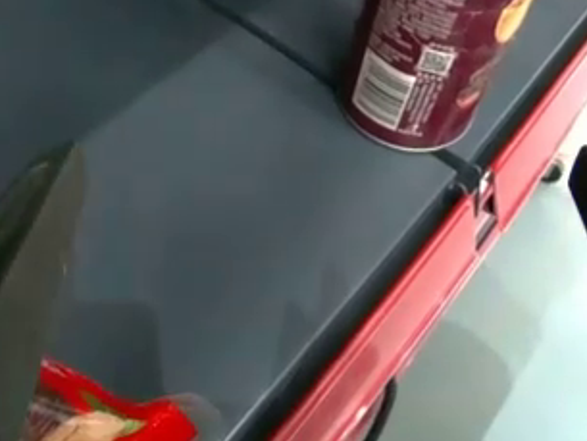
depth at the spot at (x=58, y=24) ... 12.3 inches
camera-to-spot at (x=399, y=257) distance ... 10.4 inches
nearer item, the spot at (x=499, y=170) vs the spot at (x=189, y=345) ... The spot at (x=189, y=345)
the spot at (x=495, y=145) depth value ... 12.0 inches
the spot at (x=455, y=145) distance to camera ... 11.6 inches
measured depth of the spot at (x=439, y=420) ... 45.7 inches
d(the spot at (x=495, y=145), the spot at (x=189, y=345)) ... 6.8 inches
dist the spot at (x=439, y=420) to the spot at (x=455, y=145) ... 38.1 inches
